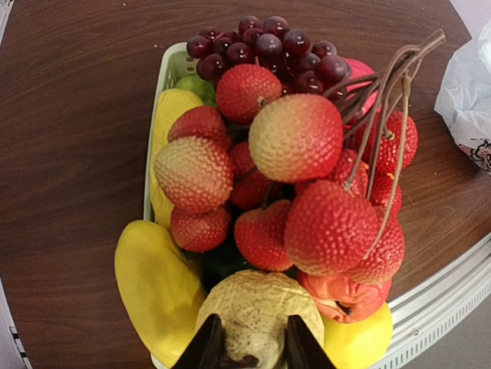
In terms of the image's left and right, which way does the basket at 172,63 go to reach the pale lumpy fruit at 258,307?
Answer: right
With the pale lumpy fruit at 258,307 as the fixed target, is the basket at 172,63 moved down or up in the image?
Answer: down
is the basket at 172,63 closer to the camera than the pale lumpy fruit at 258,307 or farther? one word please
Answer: farther
